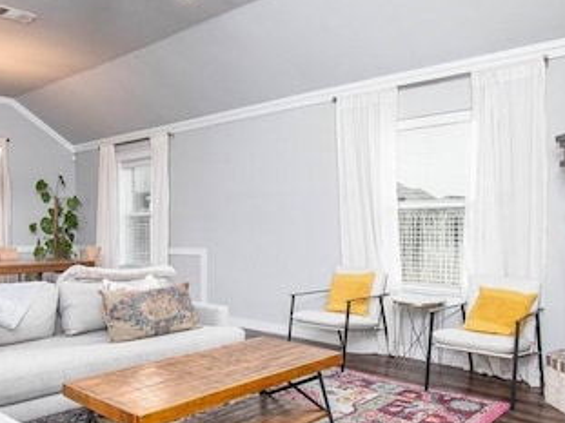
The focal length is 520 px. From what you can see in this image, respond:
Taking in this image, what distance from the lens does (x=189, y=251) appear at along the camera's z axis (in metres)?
6.56

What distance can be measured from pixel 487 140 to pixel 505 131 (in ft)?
0.49

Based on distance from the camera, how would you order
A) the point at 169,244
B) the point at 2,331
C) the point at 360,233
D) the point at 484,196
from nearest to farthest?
the point at 2,331
the point at 484,196
the point at 360,233
the point at 169,244

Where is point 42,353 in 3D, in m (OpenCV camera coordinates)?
(-1.33, 0.80, 2.97)

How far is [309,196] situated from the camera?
5.22 meters

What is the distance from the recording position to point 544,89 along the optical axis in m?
3.70

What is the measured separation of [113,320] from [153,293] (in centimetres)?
30

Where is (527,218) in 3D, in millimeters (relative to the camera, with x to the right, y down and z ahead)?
(1811, 58, 3719)

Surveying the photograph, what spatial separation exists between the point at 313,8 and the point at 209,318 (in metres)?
2.54

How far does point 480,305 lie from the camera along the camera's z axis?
3650 millimetres

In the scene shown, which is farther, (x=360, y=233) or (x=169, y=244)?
(x=169, y=244)

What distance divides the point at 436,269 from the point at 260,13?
263cm

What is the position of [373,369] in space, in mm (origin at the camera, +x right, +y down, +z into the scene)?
(729, 1265, 4036)

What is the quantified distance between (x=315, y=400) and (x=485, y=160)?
2217mm

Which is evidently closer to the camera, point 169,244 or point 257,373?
point 257,373

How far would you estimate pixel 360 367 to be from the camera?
4.09 m

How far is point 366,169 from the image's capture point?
4681 millimetres

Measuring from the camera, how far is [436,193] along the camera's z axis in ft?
14.4

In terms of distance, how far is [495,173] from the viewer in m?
3.89

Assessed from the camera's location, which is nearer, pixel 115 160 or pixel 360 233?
pixel 360 233

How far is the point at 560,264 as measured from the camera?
11.8 ft

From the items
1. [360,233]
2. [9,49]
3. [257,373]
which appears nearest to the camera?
[257,373]

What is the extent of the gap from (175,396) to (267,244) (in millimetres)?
3511
